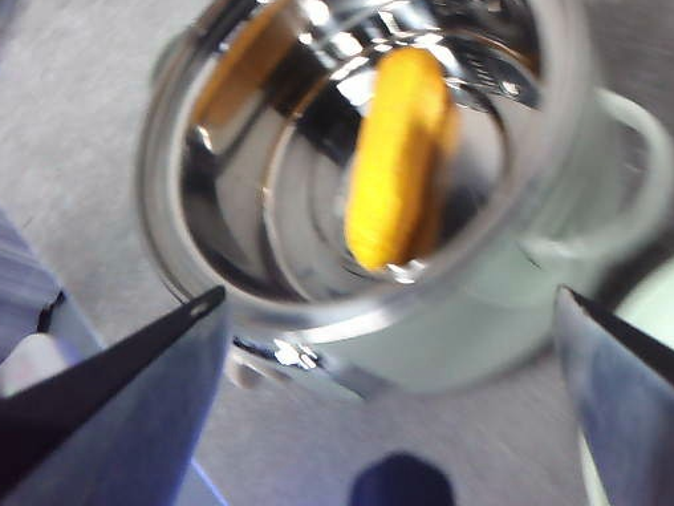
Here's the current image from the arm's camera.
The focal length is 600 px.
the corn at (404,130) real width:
4.4cm
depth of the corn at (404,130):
32.3cm
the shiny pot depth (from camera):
37.7cm
